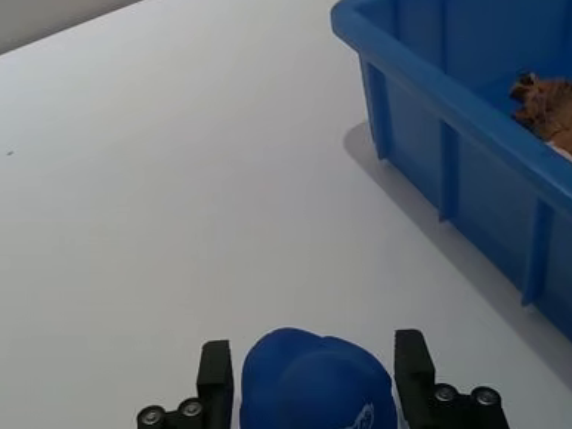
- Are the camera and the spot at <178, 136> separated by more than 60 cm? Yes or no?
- no
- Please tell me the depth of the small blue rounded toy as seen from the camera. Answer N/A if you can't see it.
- 15.2 cm
